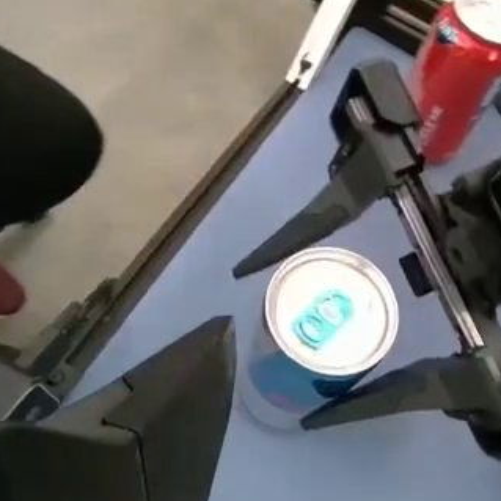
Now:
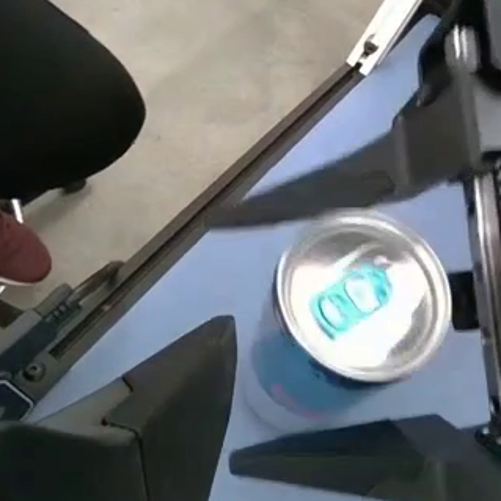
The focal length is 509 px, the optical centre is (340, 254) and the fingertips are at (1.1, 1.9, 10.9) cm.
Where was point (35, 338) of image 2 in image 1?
[56, 348]
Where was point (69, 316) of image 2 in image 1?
[79, 328]
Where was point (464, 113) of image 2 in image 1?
[375, 152]
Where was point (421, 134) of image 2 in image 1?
[353, 174]
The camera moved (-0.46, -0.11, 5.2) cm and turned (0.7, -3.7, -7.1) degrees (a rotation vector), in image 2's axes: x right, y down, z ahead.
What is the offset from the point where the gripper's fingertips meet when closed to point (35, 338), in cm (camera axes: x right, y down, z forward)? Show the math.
Same point in image 1: (56, 348)
Lens distortion: small
Without the rotation = (56, 348) rotated by (-0.7, 3.7, 7.1) degrees = (88, 318)
Shift in x = 88 - 35 = 53 px
Pixels from centre = 88 - 340 = -252 px
Depth = (focal length * move right - pixels from centre * move ahead) / shift = (509 * (-0.46) - (-252) * 5.2) / 53 = (-234.14 - (-1310.4)) / 53 = 1076.26 / 53 = 20.3 cm
Right of the camera ≈ -12.3 cm
Down from the camera ≈ 3.4 cm
Offset = (right, down, depth) - fingertips = (-12.3, 3.4, 20.3) - (1.1, 1.9, 10.9) = (-13.4, 1.5, 9.4) cm
Is that point where the fingertips would close? no
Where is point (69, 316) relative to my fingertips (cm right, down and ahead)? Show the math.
Same point in image 1: (79, 328)
Lens distortion: small
Without the rotation = (79, 328) rotated by (-0.7, 3.7, 7.1) degrees = (112, 302)
Shift in x = 112 - 69 = 43 px
Pixels from centre = 112 - 340 = -228 px
Depth = (focal length * move right - pixels from centre * move ahead) / shift = (509 * (-0.46) - (-228) * 5.2) / 43 = (-234.14 - (-1185.6)) / 43 = 951.46 / 43 = 22.1 cm
Right of the camera = (x - centre x) * depth / focal length = (69 - 340) * 22.1 / 509 = -11.8 cm
Down from the camera = (y - centre y) * depth / focal length = (316 - 254) * 22.1 / 509 = 2.7 cm
Offset = (right, down, depth) - fingertips = (-11.8, 2.7, 22.1) - (1.1, 1.9, 10.9) = (-12.9, 0.8, 11.2) cm
Is that point where the fingertips would close? no
